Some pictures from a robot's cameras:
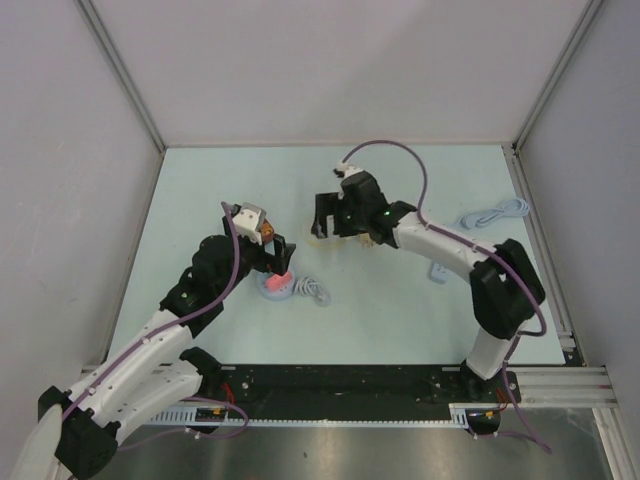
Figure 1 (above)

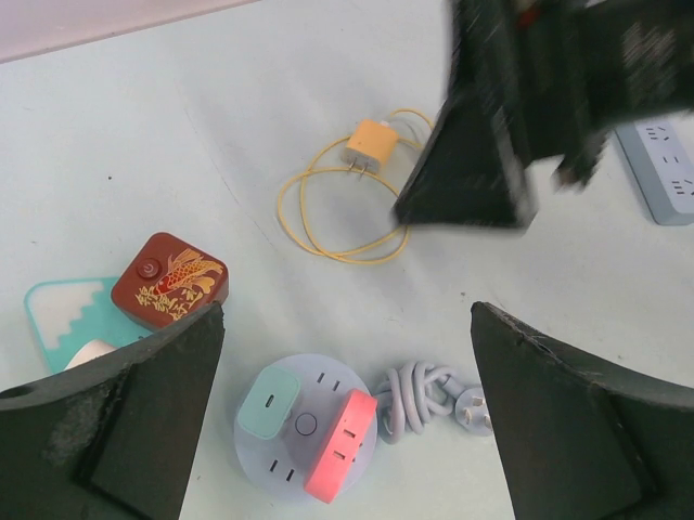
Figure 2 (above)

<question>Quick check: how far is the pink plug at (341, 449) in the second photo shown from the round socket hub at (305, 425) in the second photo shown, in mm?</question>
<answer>64 mm</answer>
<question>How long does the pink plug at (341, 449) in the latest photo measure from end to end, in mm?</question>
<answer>63 mm</answer>
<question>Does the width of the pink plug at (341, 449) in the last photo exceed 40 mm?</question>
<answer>no</answer>
